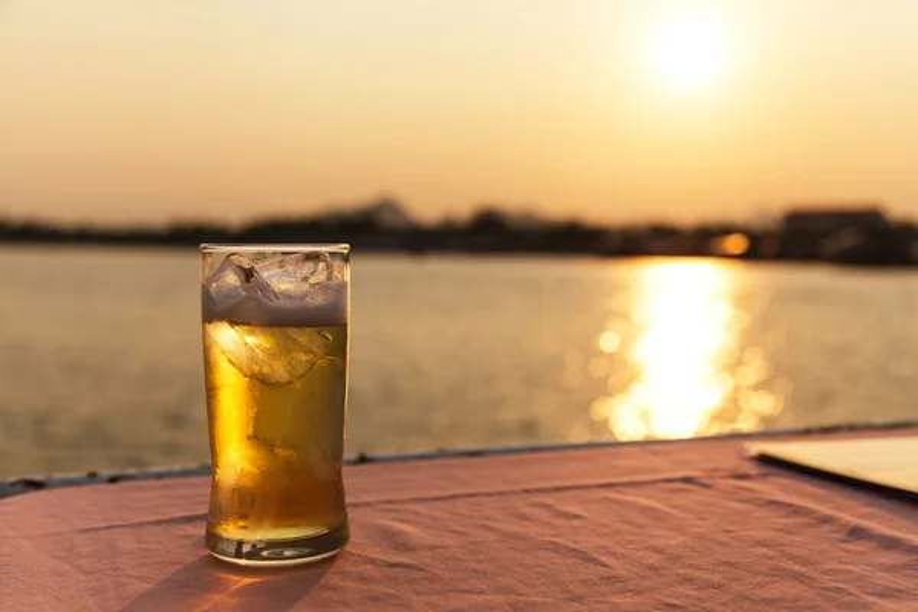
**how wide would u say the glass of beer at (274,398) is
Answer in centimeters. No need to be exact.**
around 6 cm

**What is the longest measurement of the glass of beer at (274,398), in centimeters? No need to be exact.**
around 14 cm

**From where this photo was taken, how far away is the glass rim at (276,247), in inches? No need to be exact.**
around 27 in

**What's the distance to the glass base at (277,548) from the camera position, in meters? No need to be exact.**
around 0.66 m

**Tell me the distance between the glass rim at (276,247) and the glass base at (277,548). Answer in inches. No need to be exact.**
around 5 in

